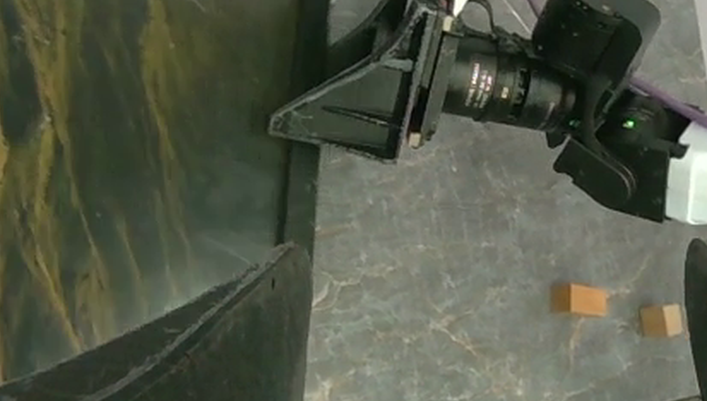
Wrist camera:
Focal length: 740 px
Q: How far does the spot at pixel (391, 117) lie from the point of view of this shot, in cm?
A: That's 46.0 centimetres.
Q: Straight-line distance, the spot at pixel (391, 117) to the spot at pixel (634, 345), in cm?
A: Around 41.3 centimetres, point to point.
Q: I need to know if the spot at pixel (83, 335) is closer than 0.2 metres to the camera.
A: No
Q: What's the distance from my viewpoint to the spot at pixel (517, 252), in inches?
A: Somewhere near 25.3 inches.
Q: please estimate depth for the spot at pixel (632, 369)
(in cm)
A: About 70.8 centimetres from the camera.
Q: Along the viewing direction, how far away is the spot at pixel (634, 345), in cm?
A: The camera is 71.4 centimetres from the spot at pixel (634, 345).
